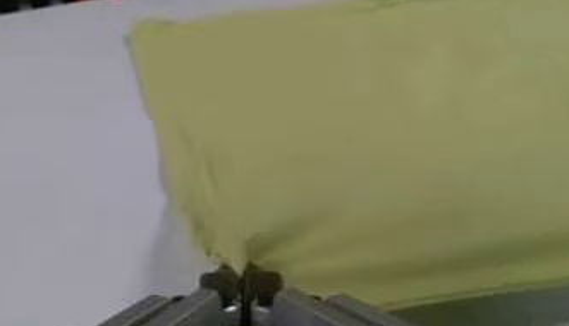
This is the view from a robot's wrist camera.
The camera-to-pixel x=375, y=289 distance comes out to 27.4 centimeters.
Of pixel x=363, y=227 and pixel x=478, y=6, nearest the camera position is pixel x=363, y=227.
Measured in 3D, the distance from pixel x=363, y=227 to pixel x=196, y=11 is 37.1 centimeters.
